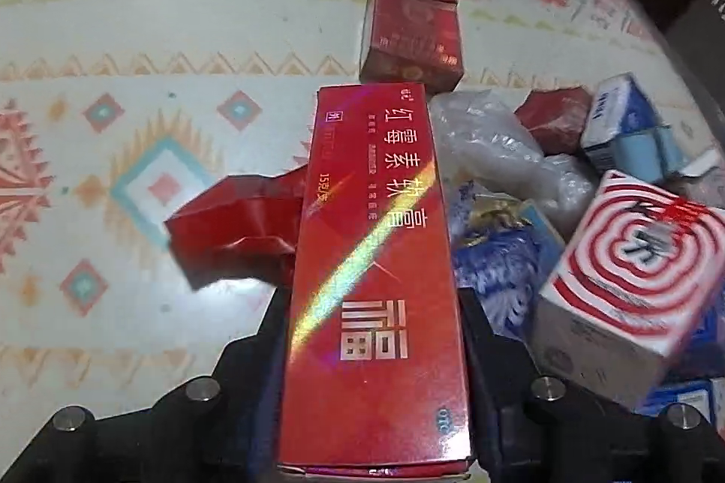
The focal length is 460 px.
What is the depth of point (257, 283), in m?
0.183
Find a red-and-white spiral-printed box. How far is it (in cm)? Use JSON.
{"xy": [639, 272], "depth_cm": 14.2}
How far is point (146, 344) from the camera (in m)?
0.156
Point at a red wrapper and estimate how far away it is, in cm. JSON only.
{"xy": [239, 228], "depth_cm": 17.4}
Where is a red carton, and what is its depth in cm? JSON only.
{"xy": [377, 367], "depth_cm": 8.8}
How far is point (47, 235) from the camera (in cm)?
16.3
